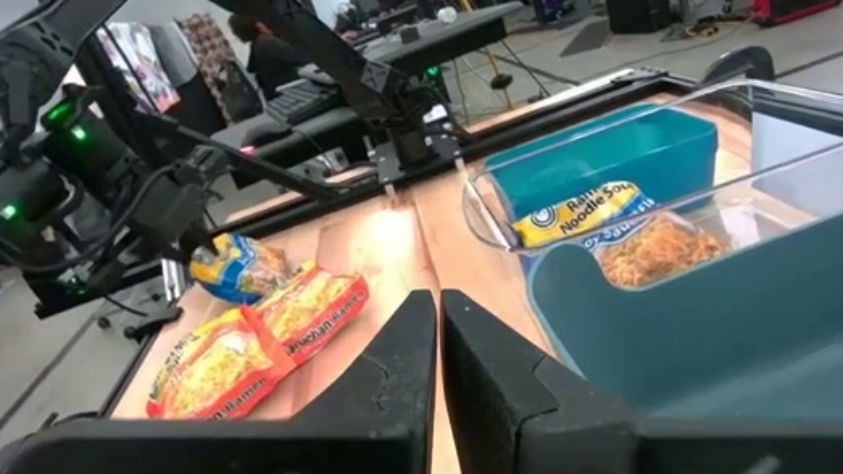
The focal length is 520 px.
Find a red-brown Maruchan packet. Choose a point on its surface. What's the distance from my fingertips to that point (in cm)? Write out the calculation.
Where the fingertips would meet: pixel (441, 308), depth ≈ 10.9 cm
Red-brown Maruchan packet: pixel (307, 311), depth ≈ 46.0 cm
Forward = object depth - fingertip depth = 46.0 - 10.9 = 35.1 cm
Right of the fingertips ≈ -8.4 cm
Down from the fingertips ≈ 6.3 cm
Distance = √(forward² + right² + down²) = √(35.1² + (-8.4)² + 6.3²) = 36.6 cm
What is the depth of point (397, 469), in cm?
3.3
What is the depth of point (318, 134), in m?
1.065
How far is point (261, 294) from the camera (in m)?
0.554
